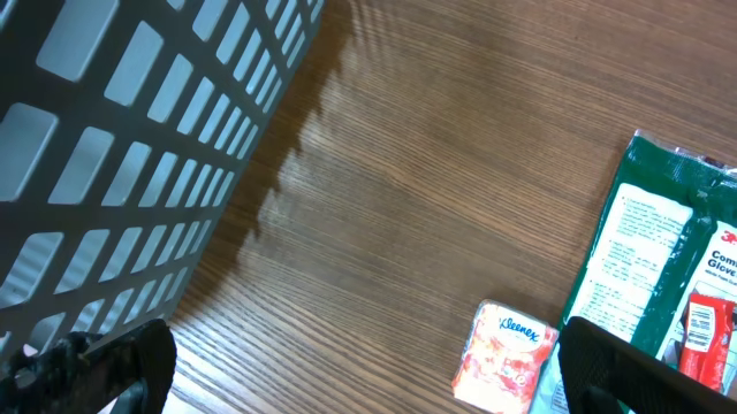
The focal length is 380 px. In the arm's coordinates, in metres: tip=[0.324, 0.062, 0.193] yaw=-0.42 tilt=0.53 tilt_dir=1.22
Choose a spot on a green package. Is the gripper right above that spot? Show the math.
Green package: pixel (661, 257)
Going straight down, the gripper lands at: (380, 269)
Offset right in the image ≈ 0.211 m
Offset up in the image ≈ 0.012 m
Image right, in the arm's axes = (cos(yaw), sin(yaw)) = (cos(-0.42), sin(-0.42)) = (0.913, -0.408)
Image up, in the arm's axes = (-sin(yaw), cos(yaw)) = (0.408, 0.913)
Move = offset right × image right + offset up × image up = 0.211 × (0.913, -0.408) + 0.012 × (0.408, 0.913) = (0.198, -0.075) m
New position = tip + move = (0.324, 0.062) + (0.198, -0.075) = (0.522, -0.013) m
Distance to move = √(0.198² + (-0.075)²) = 0.212 m
Lined up (within 0.02 m)? 0.212 ≥ 0.02, so no
